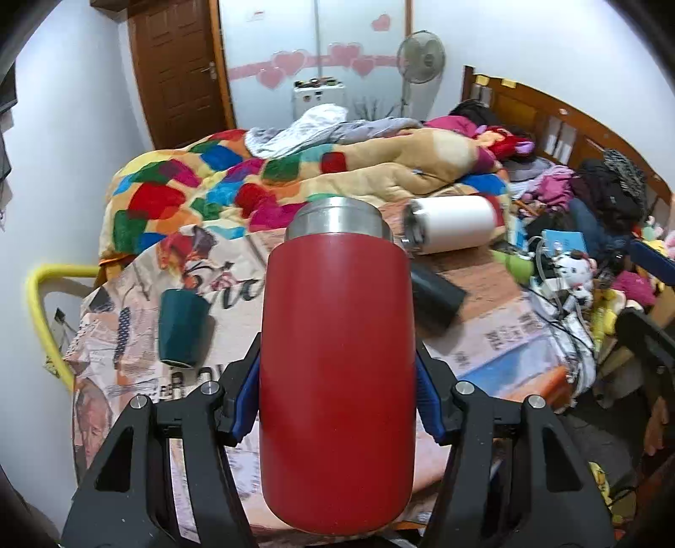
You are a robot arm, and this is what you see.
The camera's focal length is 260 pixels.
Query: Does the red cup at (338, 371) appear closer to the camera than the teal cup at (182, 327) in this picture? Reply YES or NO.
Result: YES
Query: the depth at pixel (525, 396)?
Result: The depth of pixel (525, 396) is 23.7 centimeters.
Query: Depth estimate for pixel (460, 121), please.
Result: The photo places pixel (460, 121) at a depth of 114.5 centimeters.
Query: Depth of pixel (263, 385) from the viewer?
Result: The distance between the lens and pixel (263, 385) is 8.2 centimeters.
